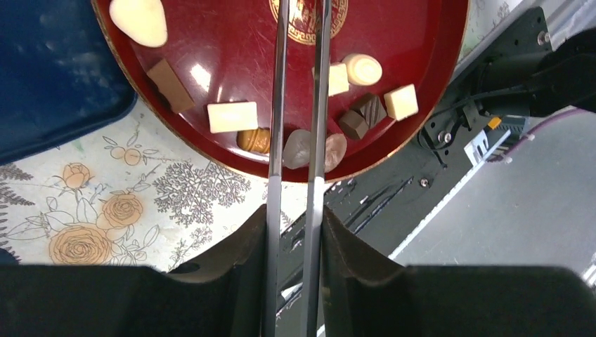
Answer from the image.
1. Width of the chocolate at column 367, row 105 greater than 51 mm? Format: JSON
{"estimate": false}
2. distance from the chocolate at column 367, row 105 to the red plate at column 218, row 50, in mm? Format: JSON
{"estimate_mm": 133}
